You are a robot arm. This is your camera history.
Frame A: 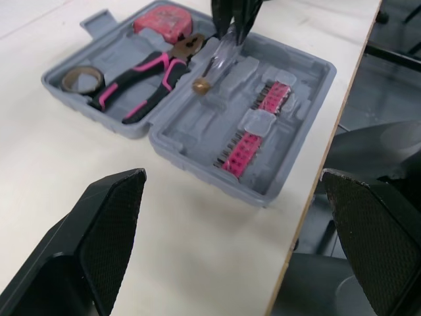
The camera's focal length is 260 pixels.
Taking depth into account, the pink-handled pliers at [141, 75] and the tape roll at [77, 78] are 7 centimeters apart.
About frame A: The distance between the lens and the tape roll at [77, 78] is 27 centimeters.
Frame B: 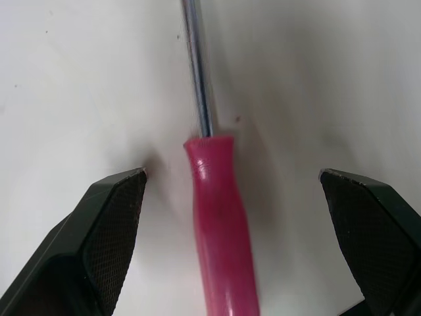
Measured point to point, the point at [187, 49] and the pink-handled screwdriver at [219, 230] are 7 centimeters apart.
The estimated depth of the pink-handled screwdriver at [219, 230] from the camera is 10 centimeters.
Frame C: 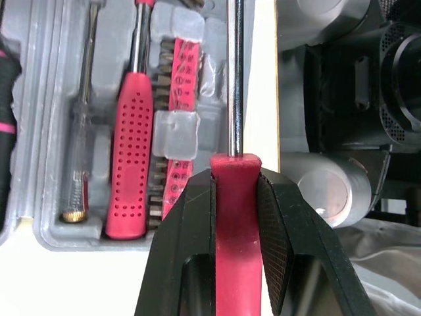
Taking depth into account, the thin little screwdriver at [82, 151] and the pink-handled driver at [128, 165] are 3 centimeters apart.
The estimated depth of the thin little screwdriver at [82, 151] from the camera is 15 centimeters.
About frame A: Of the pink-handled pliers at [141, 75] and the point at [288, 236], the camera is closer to the point at [288, 236].
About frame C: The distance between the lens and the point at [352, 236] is 70 centimeters.
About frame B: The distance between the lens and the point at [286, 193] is 11 centimeters.
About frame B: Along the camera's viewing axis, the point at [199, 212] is 10 centimeters out.
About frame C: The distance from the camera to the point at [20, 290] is 15 centimeters.
